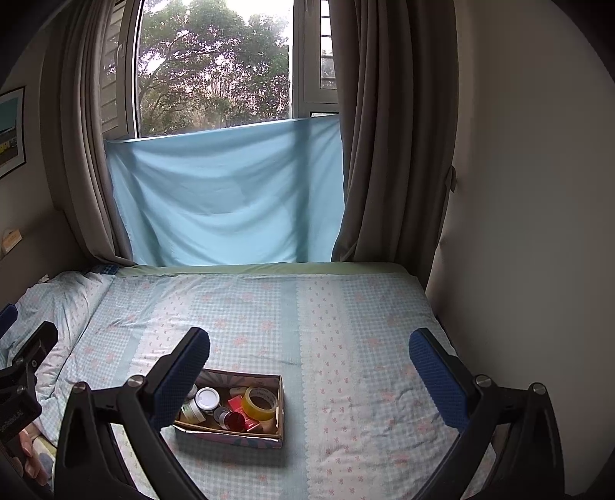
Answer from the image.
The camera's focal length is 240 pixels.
### Find the depth of the spot at (301, 292). Reply in plain English.
0.919m or so.

### What distance is the spot at (413, 373) from the camera at? Reply in plain English.
Around 0.613m.

### Can you tell how far the spot at (254, 259) is from the camera? Reply in plain English.
It's about 1.293m away.

### Guess how far the spot at (197, 352) is from the lens. Reply in plain English.
I'd estimate 0.102m.

### From where this photo was taken, how far away is the spot at (461, 100)? Reply in plain English.
0.632m from the camera.

### How far into the scene is the spot at (401, 145), counting from the camera? Reply in plain English.
About 0.780m.

